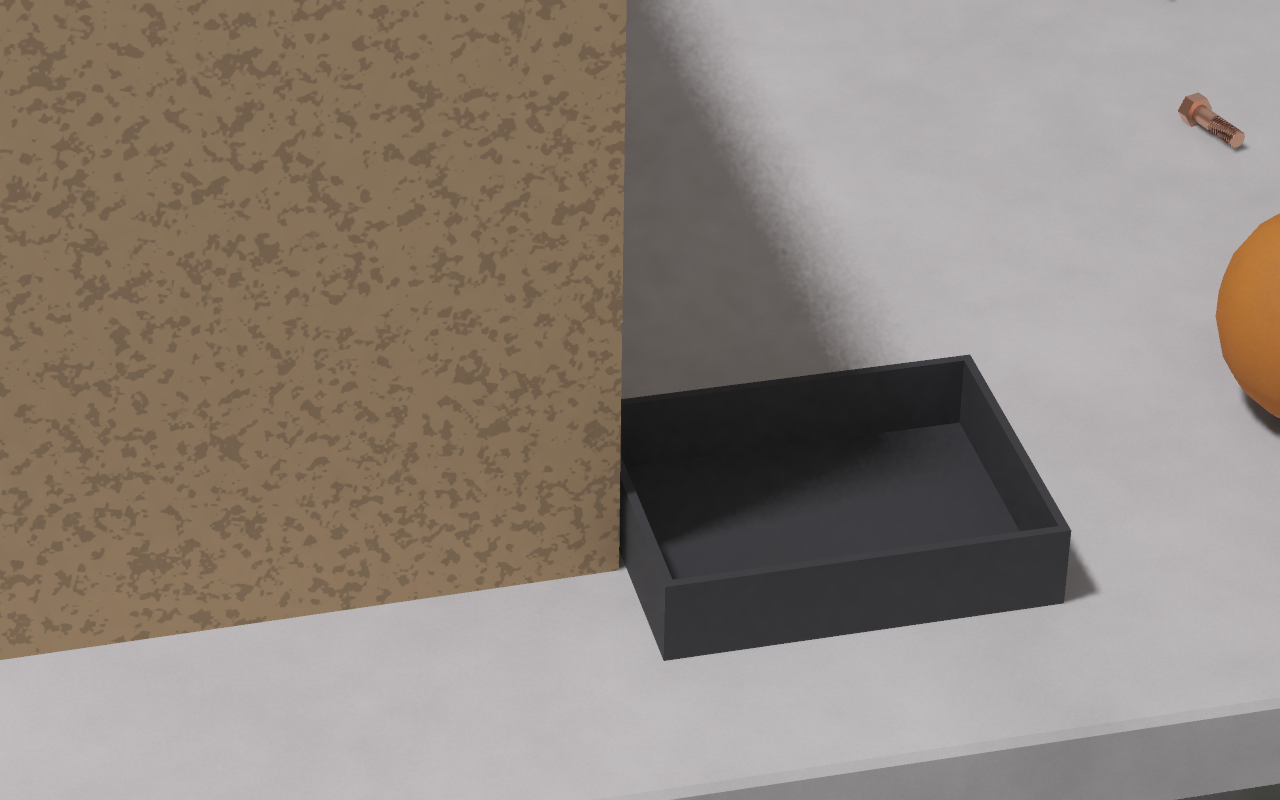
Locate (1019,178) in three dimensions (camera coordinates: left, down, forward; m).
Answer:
(-0.121, -0.071, 1.154)

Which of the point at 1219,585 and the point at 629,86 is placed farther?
the point at 629,86

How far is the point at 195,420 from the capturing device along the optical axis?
91.9 cm

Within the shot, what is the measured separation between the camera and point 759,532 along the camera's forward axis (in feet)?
3.252

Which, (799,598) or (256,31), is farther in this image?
(799,598)

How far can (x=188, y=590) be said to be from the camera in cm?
94.8

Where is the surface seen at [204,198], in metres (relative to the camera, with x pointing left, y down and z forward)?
(0.106, -0.049, 0.883)

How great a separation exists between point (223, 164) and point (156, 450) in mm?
84

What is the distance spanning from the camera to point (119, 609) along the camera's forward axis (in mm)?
946

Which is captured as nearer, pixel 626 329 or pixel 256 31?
pixel 256 31

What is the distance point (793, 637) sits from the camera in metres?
0.955

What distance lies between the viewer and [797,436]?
1.024 m

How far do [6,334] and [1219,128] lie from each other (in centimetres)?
44.8

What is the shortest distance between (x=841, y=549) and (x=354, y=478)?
0.452 feet

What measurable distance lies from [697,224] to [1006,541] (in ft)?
0.694

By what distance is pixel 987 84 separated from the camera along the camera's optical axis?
3.948 ft

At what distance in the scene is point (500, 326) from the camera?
0.927 m
